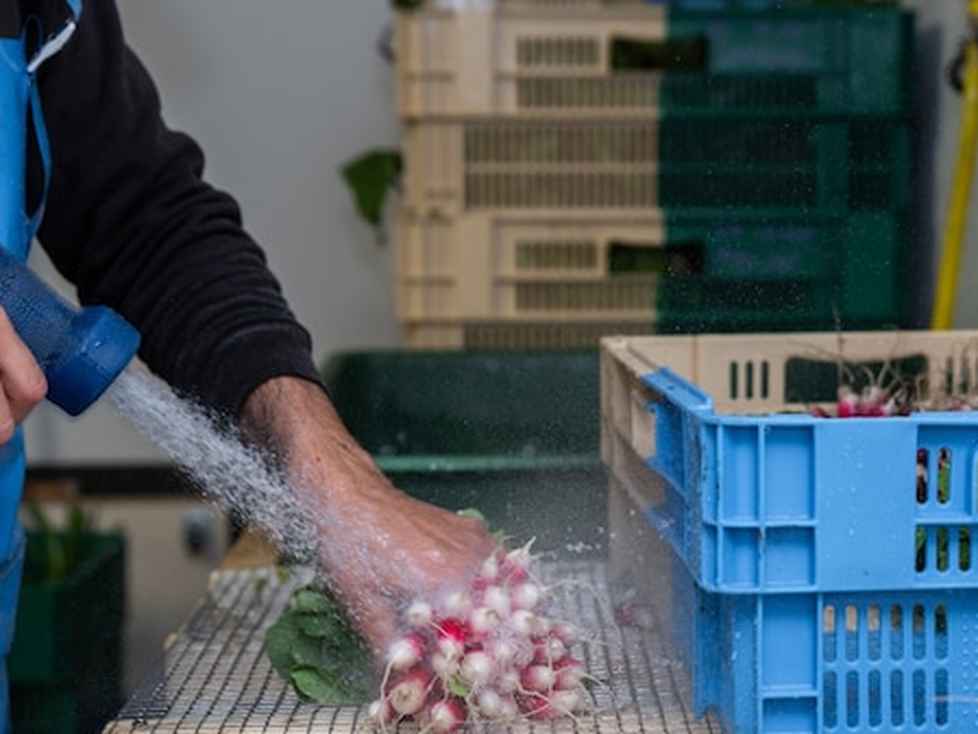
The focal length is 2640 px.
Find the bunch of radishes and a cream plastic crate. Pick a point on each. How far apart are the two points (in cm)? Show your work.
Bunch of radishes: at (482, 654), depth ~ 170.0 cm
Cream plastic crate: at (654, 271), depth ~ 298.4 cm
Difference in the image plane ~ 36.8 cm
Depth difference = 298.4 - 170.0 = 128.4 cm
Total distance = sqrt(difference in the image plane**2 + depth difference**2) = sqrt(36.8**2 + 128.4**2) = 133.6 cm
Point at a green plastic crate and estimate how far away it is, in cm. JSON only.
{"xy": [484, 434], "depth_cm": 271.1}
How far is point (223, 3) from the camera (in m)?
3.781
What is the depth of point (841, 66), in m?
2.870
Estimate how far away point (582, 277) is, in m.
3.001
